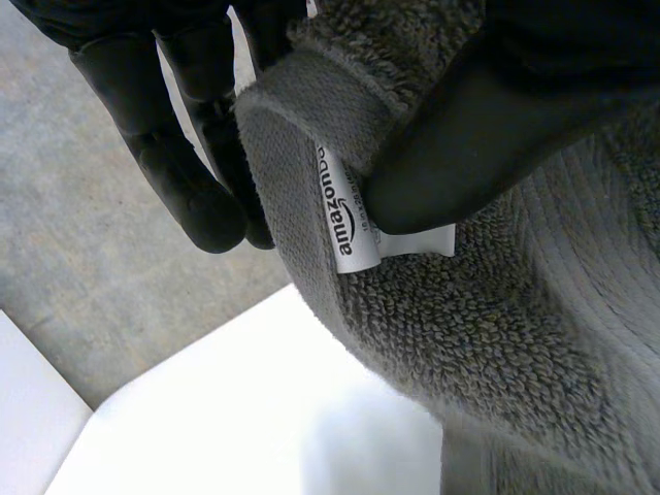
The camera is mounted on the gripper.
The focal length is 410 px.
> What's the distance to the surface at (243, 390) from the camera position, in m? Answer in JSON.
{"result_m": 0.400}
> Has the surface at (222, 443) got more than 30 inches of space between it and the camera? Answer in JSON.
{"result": false}
